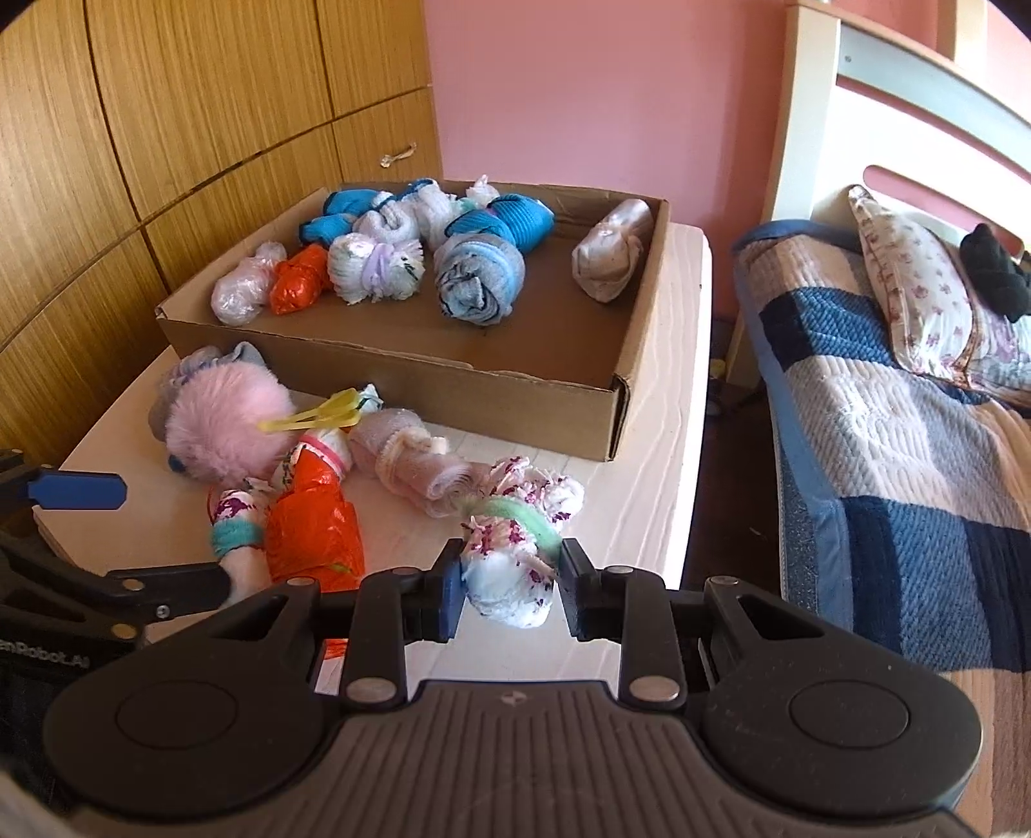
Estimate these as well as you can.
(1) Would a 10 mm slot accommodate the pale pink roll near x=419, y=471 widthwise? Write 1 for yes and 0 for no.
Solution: 0
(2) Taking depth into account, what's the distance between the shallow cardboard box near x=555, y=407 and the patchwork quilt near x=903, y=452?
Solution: It's about 417 mm.
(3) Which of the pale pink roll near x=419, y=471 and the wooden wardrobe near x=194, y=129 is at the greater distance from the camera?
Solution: Probably the wooden wardrobe.
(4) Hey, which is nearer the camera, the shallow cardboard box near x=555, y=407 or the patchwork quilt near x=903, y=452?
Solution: The shallow cardboard box sits closer.
